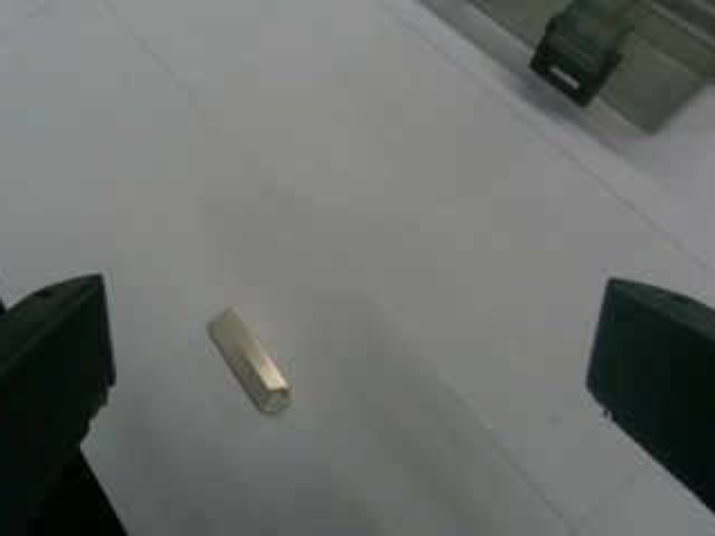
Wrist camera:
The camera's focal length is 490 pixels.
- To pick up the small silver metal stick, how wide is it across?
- around 1.4 cm
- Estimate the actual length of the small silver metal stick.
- around 3.8 cm
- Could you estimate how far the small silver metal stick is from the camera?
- around 16.5 cm
